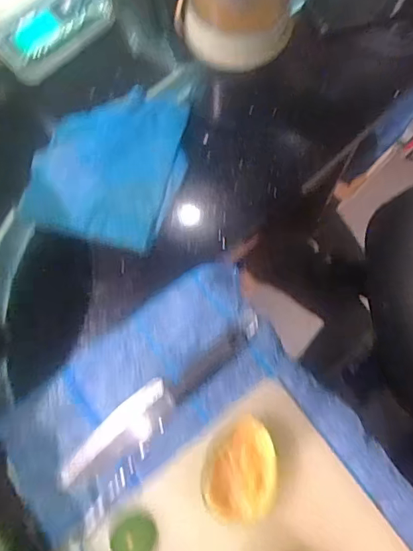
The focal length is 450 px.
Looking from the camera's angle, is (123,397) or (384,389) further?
(384,389)

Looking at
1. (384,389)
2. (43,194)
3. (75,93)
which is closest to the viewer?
(43,194)

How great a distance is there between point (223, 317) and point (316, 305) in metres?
0.86

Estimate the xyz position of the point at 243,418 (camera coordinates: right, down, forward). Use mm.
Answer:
(39, 139, 482)

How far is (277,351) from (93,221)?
0.27m

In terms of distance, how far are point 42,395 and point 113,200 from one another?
0.769 feet

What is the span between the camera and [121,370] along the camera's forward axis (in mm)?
538

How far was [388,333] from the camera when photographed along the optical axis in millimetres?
1284

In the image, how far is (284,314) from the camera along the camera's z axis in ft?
4.39

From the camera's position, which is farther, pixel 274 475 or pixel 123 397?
pixel 123 397

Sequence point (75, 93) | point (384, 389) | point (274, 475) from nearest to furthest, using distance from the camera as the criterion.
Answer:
point (274, 475) → point (75, 93) → point (384, 389)

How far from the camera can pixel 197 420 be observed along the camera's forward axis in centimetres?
52.1

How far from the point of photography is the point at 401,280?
129.2cm

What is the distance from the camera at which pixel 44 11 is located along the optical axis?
60.8 cm

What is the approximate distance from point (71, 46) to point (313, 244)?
90.2 cm

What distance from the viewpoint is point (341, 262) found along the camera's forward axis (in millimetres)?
1319

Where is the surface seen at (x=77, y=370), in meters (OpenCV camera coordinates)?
(-0.141, 0.101, 0.543)

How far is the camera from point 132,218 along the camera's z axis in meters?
0.57

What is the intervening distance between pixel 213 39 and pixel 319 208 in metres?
0.80

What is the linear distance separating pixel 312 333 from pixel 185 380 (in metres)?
0.86

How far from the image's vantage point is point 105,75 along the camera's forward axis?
3.024 ft

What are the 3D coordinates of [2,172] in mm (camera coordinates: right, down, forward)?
(-360, -188, 818)

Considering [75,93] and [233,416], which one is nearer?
[233,416]
